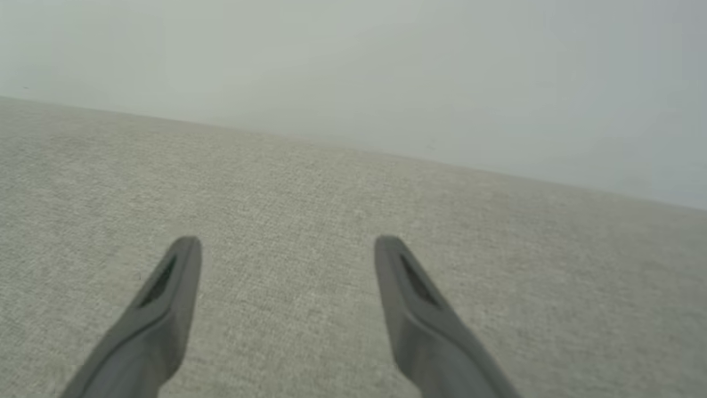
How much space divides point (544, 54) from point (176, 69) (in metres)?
0.427

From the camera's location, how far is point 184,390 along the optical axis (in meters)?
0.132

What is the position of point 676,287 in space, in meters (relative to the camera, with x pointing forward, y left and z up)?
(0.217, -0.147, -0.041)

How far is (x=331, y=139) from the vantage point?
54.3 cm

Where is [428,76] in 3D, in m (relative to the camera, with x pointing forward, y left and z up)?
(0.486, -0.077, 0.130)

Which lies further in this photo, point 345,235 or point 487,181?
point 487,181

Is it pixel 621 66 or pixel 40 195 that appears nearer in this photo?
pixel 40 195

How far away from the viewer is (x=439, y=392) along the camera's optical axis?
0.240 feet

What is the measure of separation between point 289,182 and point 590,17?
0.334 meters

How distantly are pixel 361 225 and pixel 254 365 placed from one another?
0.343 ft

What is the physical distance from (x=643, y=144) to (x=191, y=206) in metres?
0.442

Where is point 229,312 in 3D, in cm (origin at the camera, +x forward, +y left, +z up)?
(16.4, 4.9, -4.5)

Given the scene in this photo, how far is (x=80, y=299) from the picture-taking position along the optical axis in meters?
0.159

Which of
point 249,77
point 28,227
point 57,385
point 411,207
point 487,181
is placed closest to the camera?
point 57,385

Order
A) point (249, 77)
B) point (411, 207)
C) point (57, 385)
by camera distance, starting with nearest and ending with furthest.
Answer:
1. point (57, 385)
2. point (411, 207)
3. point (249, 77)

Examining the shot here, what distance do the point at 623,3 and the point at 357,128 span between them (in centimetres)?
27.0

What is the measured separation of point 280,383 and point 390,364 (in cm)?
3.9

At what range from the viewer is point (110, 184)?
24.1 centimetres

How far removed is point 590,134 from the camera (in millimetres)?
474

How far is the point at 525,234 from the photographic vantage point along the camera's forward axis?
24.3 cm

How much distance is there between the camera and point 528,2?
1.432 ft

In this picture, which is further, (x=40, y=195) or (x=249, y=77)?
(x=249, y=77)

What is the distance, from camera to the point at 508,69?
46.6cm
